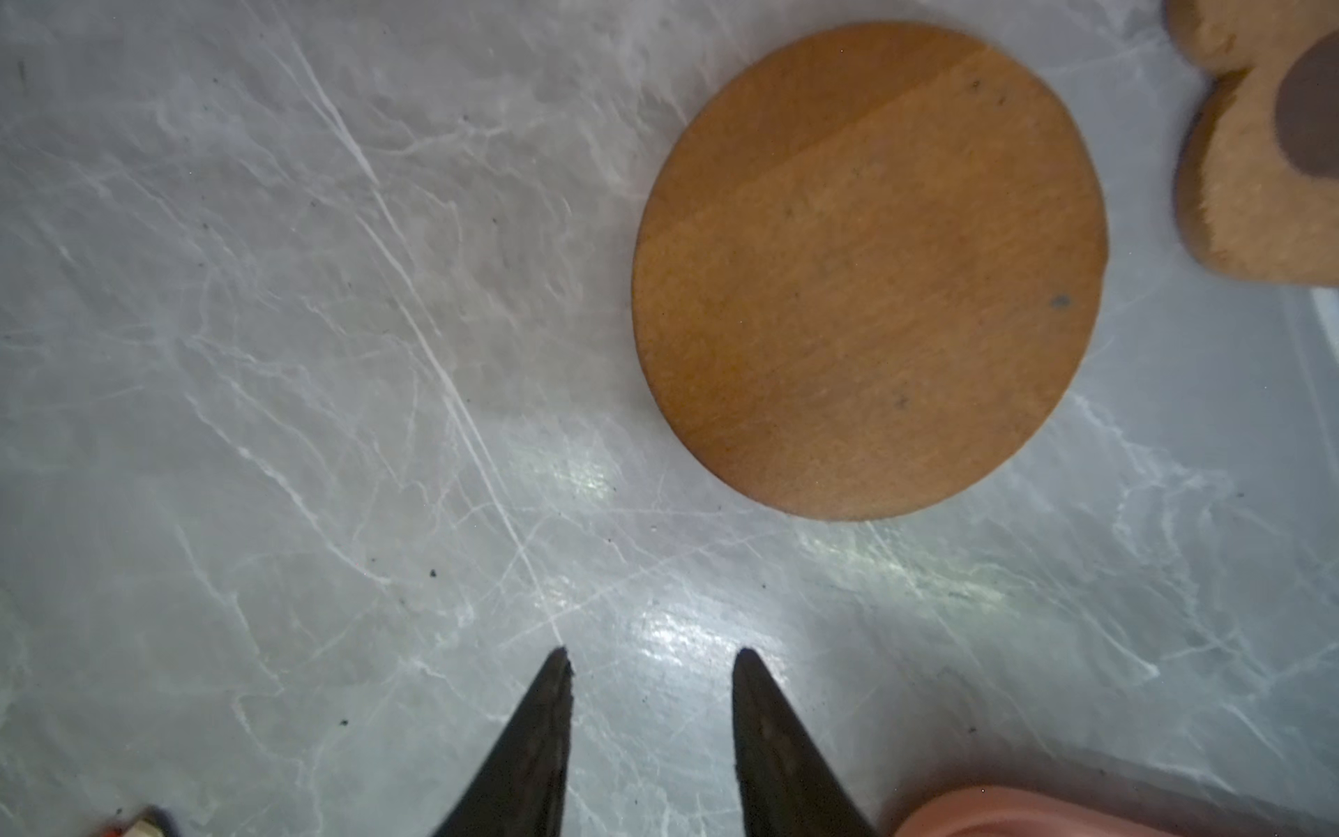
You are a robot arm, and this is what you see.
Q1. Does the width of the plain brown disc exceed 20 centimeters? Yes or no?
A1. No.

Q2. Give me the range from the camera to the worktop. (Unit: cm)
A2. Around 14.4 centimeters.

